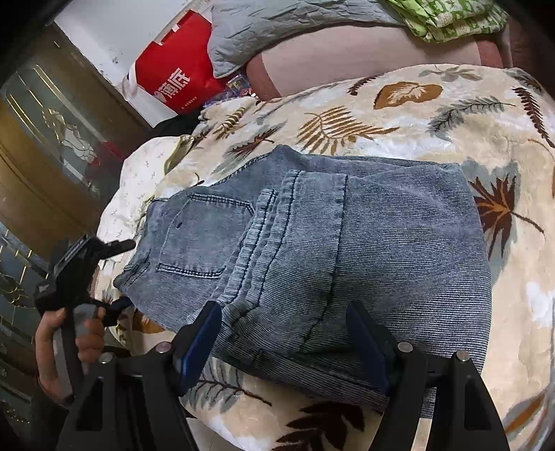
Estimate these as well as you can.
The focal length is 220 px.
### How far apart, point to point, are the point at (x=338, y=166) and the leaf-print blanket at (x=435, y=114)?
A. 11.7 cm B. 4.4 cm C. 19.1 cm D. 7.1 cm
C.

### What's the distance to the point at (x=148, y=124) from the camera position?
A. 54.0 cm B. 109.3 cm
B.

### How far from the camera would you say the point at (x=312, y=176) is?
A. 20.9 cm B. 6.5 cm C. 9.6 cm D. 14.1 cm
A.

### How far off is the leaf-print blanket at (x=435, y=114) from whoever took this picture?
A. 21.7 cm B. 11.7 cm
A.

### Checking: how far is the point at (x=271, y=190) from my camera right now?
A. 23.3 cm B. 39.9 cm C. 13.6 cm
A.

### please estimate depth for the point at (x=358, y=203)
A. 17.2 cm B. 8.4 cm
A.

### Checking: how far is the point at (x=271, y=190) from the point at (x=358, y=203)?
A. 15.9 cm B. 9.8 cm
B.

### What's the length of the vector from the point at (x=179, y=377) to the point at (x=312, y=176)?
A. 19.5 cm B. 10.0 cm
A.

